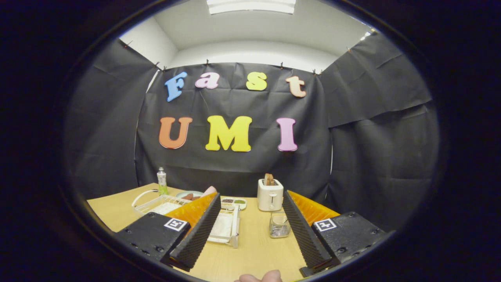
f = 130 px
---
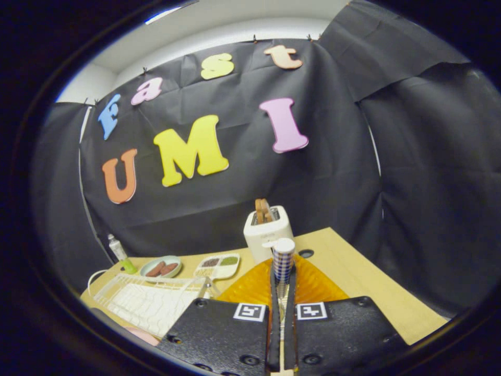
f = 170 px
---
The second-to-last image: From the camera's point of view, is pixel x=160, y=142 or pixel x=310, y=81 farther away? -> pixel x=310, y=81
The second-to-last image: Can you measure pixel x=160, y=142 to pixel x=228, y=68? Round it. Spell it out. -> one hundred one centimetres
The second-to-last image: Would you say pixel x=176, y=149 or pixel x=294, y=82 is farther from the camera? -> pixel x=294, y=82
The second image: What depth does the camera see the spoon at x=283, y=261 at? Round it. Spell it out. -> ten centimetres
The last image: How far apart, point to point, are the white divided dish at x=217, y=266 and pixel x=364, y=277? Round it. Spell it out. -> forty-seven centimetres
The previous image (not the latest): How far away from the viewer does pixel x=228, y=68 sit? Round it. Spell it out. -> one hundred centimetres
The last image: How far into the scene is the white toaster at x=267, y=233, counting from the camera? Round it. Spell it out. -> forty centimetres
